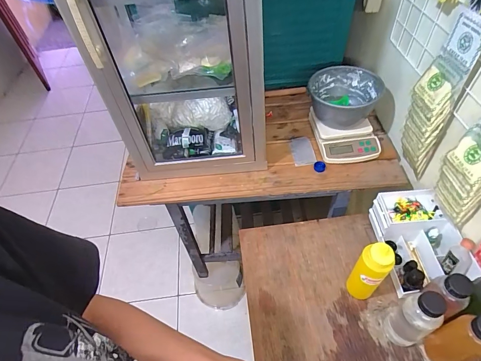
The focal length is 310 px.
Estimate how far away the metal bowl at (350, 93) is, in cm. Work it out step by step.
Edge pixels: (306, 90), (385, 90)
Actual size ≈ 22.6 cm
Size in pixels = 385 − 306 = 79 px
Distance from the camera = focal length × actual size / size in pixels = 310 × 22.6 / 79 = 88.7 cm
